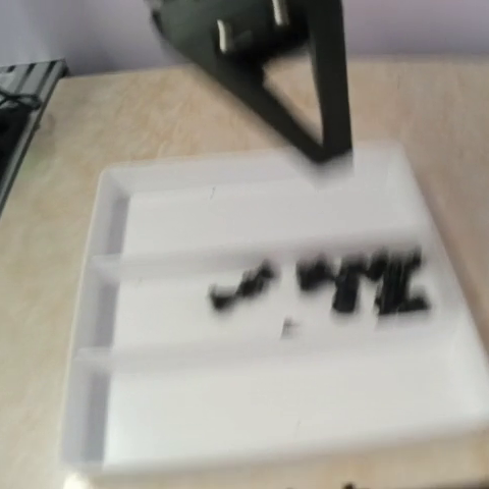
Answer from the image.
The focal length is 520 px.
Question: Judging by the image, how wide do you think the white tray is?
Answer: Roughly 10.4 inches.

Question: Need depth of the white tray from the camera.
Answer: The depth is 13.3 inches.

